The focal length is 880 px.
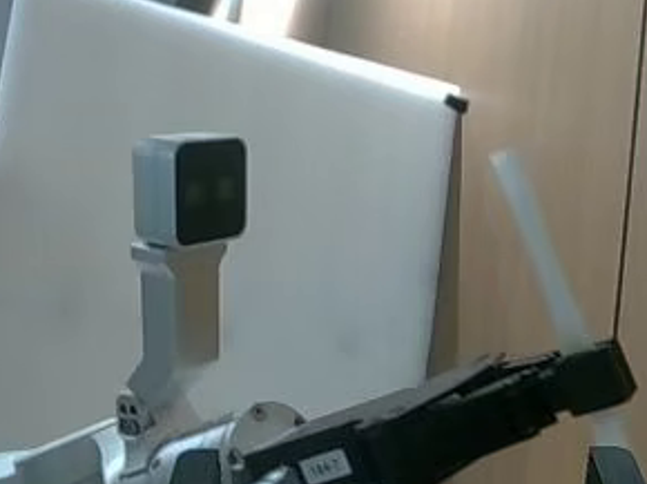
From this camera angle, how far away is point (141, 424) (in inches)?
14.41

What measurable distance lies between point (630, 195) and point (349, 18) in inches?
42.34

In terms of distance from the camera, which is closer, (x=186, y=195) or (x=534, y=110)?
(x=186, y=195)

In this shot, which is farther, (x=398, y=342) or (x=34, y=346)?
(x=398, y=342)

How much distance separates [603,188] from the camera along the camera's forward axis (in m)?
0.816

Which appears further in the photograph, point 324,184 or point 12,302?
point 324,184

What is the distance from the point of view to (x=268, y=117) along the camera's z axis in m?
1.059

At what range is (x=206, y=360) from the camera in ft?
1.198

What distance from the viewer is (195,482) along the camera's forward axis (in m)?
0.166

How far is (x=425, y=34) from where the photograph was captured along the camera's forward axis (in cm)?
133.4

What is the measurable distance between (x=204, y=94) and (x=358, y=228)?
0.245 meters

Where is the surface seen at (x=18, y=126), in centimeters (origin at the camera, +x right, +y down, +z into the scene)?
(-32.4, -12.3, 94.9)

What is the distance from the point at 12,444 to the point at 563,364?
31.15 inches

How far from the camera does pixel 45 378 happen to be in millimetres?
938

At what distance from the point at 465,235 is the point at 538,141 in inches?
6.79

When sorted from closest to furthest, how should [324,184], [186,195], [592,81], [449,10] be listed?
[186,195] → [592,81] → [324,184] → [449,10]

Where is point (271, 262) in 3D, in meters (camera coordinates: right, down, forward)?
(-0.062, 0.024, 1.044)

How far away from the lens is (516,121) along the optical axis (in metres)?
1.001

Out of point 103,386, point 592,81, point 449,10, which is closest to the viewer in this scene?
point 592,81

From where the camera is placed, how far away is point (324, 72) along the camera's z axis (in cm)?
109.1

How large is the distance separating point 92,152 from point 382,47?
2.244ft

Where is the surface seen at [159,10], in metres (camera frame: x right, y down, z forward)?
(-0.187, -0.265, 1.023)

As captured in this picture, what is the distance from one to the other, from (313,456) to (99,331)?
27.57 inches
